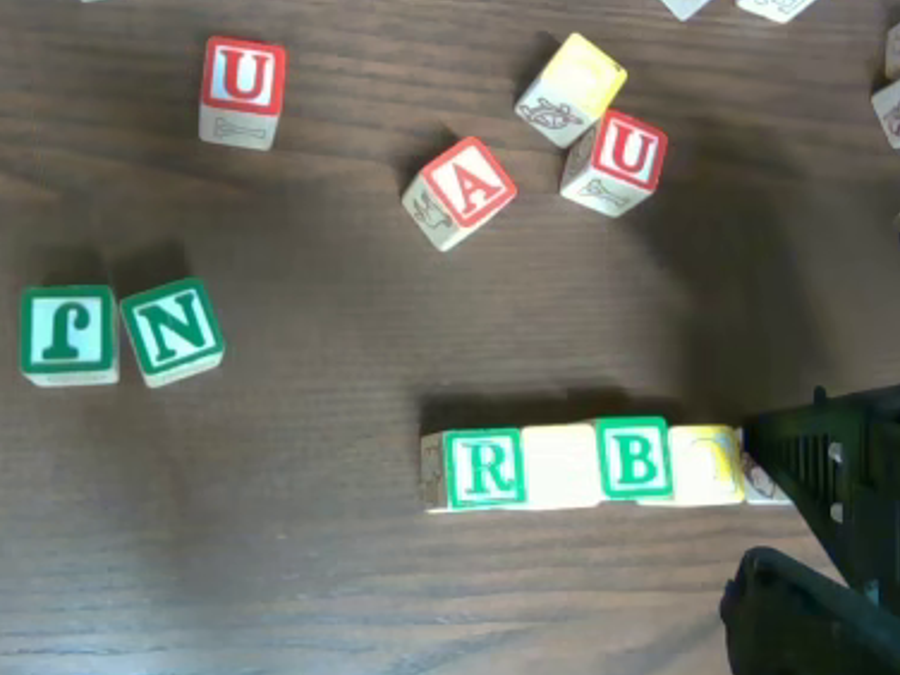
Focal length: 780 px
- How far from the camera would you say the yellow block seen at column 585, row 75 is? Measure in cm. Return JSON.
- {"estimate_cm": 32.2}
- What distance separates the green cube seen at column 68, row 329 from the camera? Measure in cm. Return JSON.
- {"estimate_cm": 26.2}
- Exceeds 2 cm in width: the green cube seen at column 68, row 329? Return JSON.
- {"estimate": true}
